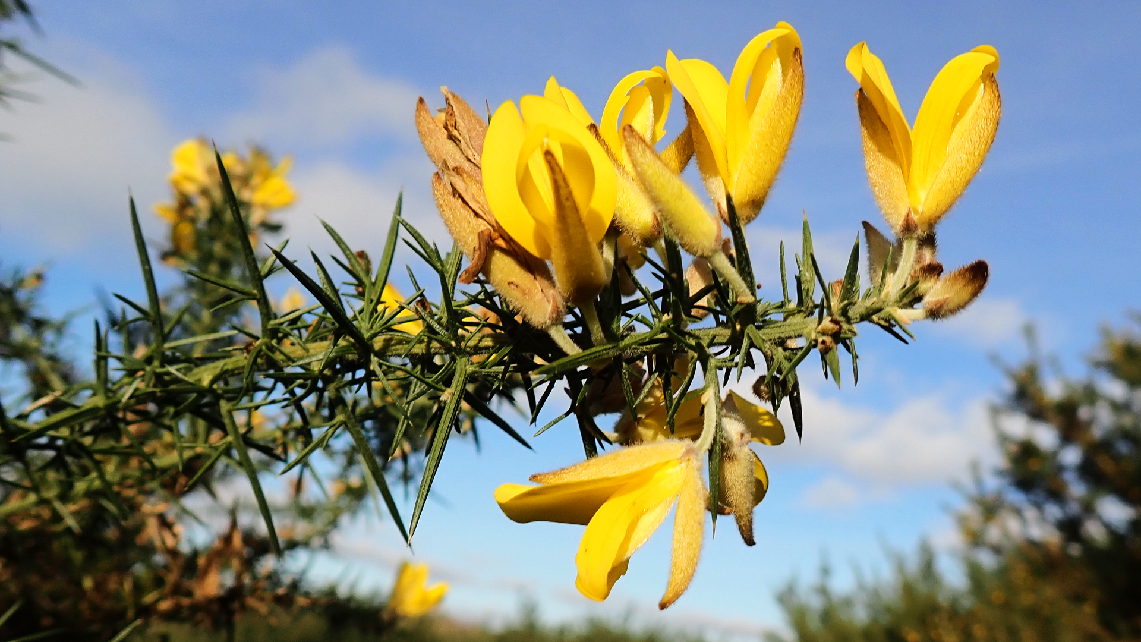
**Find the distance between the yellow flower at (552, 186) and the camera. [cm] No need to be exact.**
7 cm

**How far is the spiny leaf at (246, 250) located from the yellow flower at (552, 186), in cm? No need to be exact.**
3 cm

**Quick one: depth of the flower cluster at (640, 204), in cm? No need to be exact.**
8 cm

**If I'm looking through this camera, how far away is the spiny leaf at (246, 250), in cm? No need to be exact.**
8 cm

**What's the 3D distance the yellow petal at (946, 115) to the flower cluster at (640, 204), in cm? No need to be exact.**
3 cm

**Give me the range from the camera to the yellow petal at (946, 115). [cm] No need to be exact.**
8 cm

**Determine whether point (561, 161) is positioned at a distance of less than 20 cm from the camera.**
yes

